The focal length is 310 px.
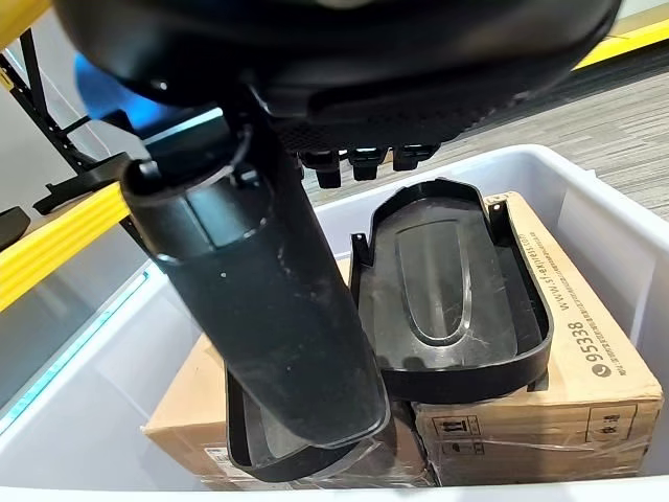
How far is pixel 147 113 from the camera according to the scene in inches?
1.89

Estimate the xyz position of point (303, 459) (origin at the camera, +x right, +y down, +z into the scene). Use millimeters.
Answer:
(-19, 130, 206)

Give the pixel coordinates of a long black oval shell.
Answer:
[455,281]

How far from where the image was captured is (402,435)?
225mm

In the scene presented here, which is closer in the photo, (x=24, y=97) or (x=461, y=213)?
(x=461, y=213)

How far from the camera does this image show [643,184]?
962 mm

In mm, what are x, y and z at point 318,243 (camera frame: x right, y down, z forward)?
(-3, -3, 61)

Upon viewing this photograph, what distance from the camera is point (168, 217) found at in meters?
0.05

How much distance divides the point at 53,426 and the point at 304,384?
0.36 metres

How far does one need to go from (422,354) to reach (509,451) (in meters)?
0.09

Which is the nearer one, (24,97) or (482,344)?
(482,344)

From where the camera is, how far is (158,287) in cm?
42.0

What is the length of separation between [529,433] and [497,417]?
25 millimetres

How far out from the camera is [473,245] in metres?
0.28

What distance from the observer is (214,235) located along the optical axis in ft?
0.16

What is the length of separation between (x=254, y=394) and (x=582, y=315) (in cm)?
24.1

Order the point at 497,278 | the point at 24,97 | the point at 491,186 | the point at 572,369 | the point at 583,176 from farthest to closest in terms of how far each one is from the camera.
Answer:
the point at 24,97
the point at 491,186
the point at 583,176
the point at 497,278
the point at 572,369

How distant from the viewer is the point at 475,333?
0.21 metres
